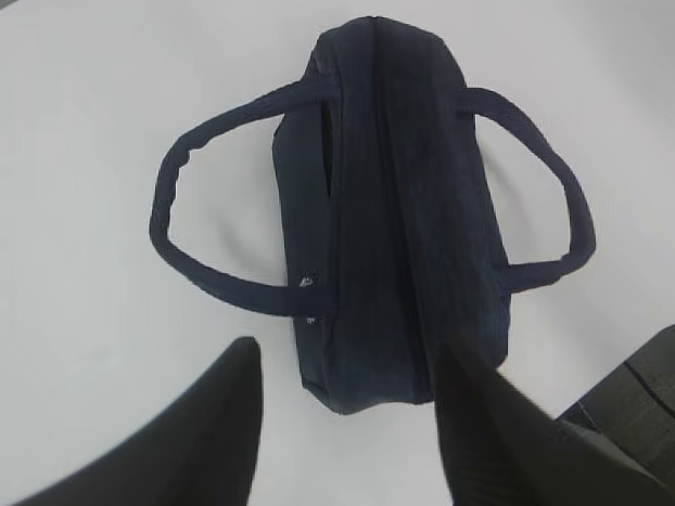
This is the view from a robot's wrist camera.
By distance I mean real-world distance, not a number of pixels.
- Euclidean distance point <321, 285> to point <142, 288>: 23 cm
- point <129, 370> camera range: 45 cm
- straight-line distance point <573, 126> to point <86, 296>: 47 cm
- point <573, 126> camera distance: 51 cm
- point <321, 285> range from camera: 29 cm
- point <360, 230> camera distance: 29 cm
